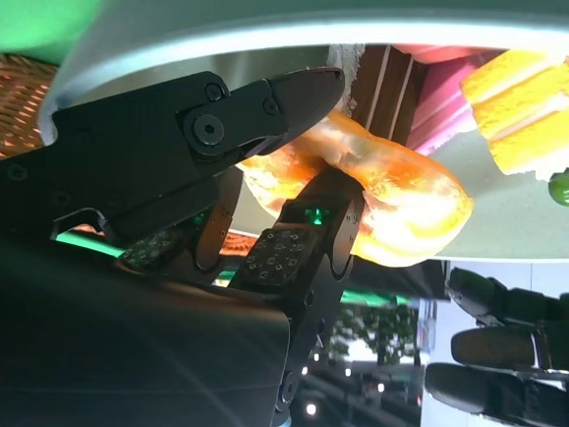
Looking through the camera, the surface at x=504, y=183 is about seven inches away.
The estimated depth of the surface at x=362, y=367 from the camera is two hundred one inches.
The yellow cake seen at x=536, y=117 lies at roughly four inches from the camera.
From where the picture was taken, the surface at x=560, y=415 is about eight inches away.
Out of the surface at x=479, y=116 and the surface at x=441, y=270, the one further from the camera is the surface at x=441, y=270.
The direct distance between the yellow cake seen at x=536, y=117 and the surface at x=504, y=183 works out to three inches.
